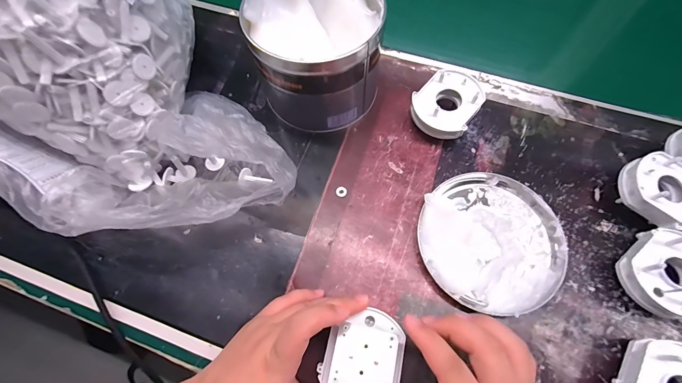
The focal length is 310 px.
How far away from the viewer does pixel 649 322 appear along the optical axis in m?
0.265

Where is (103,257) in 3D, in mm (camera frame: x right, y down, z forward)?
(-224, 62, 295)

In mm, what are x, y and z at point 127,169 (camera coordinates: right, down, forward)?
(-199, -21, 291)

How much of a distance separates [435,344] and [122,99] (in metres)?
0.301

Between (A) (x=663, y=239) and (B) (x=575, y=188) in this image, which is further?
(B) (x=575, y=188)

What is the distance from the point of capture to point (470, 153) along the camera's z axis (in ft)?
1.085

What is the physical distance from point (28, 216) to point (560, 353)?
17.78 inches

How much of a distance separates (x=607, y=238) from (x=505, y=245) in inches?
3.83

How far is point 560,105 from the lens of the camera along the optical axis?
13.82 inches

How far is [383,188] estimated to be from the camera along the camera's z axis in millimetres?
317

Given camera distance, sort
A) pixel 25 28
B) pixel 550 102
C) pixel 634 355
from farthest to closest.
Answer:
pixel 550 102, pixel 634 355, pixel 25 28

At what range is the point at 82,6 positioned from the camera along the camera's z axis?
22.6cm

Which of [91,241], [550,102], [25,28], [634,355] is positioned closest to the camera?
[25,28]

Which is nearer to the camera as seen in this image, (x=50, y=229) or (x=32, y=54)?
(x=32, y=54)

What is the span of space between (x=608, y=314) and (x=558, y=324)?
0.147 feet

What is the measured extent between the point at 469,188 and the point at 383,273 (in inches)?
4.84

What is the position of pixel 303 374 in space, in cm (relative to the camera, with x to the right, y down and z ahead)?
(-2.8, 13.7, 23.4)

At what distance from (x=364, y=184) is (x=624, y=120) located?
11.63 inches

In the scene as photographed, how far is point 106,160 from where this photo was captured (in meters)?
0.280

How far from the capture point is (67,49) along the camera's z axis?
0.229m

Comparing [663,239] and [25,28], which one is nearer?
[25,28]

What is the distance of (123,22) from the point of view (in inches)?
9.75

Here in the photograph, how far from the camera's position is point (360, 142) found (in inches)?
13.21
